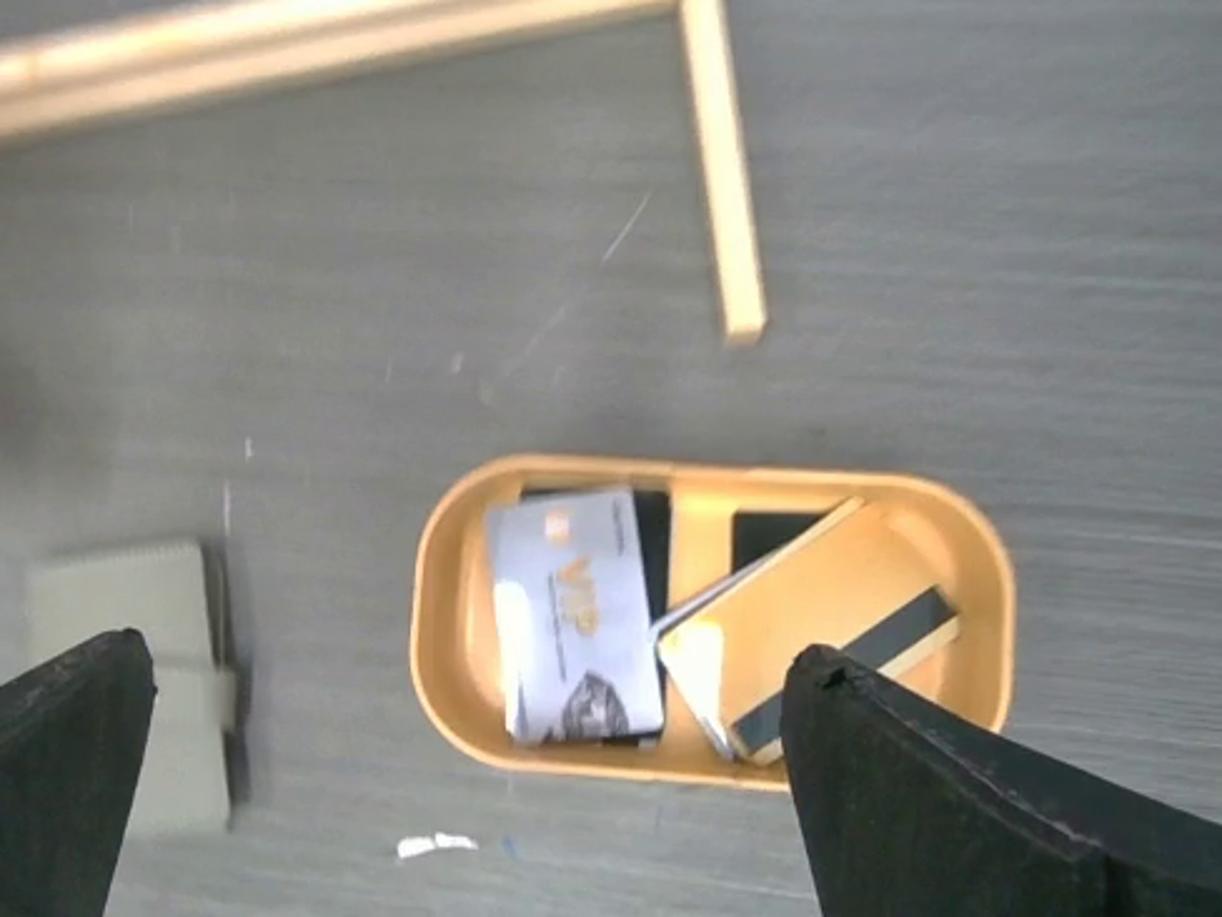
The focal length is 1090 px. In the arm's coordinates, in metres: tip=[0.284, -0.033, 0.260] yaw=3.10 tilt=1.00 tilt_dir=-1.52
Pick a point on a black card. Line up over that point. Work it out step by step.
Black card: pixel (762, 537)
Going straight down, the gripper lands at: (563, 657)
Offset right in the image ~ 0.071 m
Offset up in the image ~ 0.043 m
Image right, in the arm's axes = (cos(yaw), sin(yaw)) = (cos(3.10), sin(3.10)) = (-0.999, 0.042)
Image up, in the arm's axes = (-sin(yaw), cos(yaw)) = (-0.042, -0.999)
Move = offset right * image right + offset up * image up = 0.071 * (-0.999, 0.042) + 0.043 * (-0.042, -0.999) = (-0.073, -0.040) m
Goal = tip + move = (0.284, -0.033) + (-0.073, -0.040) = (0.211, -0.073) m
Length of the move = sqrt((-0.073)**2 + (-0.040)**2) = 0.083 m
Lined up before the move (within 0.02 m)? 0.083 >= 0.02, so no
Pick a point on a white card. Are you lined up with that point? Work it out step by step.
White card: pixel (574, 617)
Going straight down, the gripper lands at: (563, 657)
Offset right in the image ~ 0.004 m
Offset up in the image ~ 0.015 m
Image right, in the arm's axes = (cos(yaw), sin(yaw)) = (cos(3.10), sin(3.10)) = (-0.999, 0.042)
Image up, in the arm's axes = (-sin(yaw), cos(yaw)) = (-0.042, -0.999)
Move = offset right * image right + offset up * image up = 0.004 * (-0.999, 0.042) + 0.015 * (-0.042, -0.999) = (-0.005, -0.015) m
Goal = tip + move = (0.284, -0.033) + (-0.005, -0.015) = (0.279, -0.048) m
Length of the move = sqrt((-0.005)**2 + (-0.015)**2) = 0.016 m
Lined up (within 0.02 m)? 0.016 < 0.02, so yes
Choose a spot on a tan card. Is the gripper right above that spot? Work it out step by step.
Tan card: pixel (812, 617)
Going straight down, the gripper lands at: (563, 657)
Offset right in the image ~ 0.087 m
Offset up in the image ~ 0.015 m
Image right, in the arm's axes = (cos(yaw), sin(yaw)) = (cos(3.10), sin(3.10)) = (-0.999, 0.042)
Image up, in the arm's axes = (-sin(yaw), cos(yaw)) = (-0.042, -0.999)
Move = offset right * image right + offset up * image up = 0.087 * (-0.999, 0.042) + 0.015 * (-0.042, -0.999) = (-0.088, -0.011) m
Goal = tip + move = (0.284, -0.033) + (-0.088, -0.011) = (0.196, -0.044) m
Length of the move = sqrt((-0.088)**2 + (-0.011)**2) = 0.089 m
Lined up (within 0.02 m)? 0.089 >= 0.02, so no
